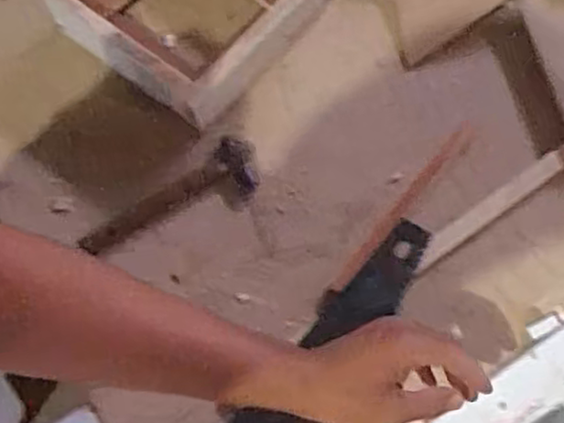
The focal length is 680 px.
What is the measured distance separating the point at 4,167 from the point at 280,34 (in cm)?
31.9

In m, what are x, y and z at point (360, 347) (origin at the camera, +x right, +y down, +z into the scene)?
(0.059, 0.100, 0.511)

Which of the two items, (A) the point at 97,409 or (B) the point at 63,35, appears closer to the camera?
(A) the point at 97,409

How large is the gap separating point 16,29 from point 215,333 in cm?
47.3

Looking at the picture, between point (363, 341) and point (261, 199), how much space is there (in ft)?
0.800

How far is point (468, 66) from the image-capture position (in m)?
0.729

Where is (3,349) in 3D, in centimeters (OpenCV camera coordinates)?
(-17.0, 8.4, 44.6)

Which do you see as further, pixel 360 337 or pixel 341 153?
pixel 341 153

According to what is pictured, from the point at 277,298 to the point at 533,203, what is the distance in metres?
0.281

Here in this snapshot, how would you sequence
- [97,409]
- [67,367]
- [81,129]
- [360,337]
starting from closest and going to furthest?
1. [67,367]
2. [360,337]
3. [97,409]
4. [81,129]

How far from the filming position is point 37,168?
0.733 meters

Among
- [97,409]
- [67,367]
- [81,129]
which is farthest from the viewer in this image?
[81,129]

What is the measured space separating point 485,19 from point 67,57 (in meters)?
0.461

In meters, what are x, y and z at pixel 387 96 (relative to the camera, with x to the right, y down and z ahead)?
(0.117, -0.127, 0.740)

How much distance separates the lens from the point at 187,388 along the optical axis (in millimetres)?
481

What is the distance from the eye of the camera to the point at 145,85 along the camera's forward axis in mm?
710

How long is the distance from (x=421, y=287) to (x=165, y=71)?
332mm

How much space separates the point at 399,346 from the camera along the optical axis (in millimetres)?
508

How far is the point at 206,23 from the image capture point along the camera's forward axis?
0.773m

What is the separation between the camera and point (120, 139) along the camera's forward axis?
28.83 inches

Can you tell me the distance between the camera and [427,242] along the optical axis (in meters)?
0.672

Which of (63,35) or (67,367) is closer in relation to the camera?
(67,367)

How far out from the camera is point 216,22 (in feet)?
2.527
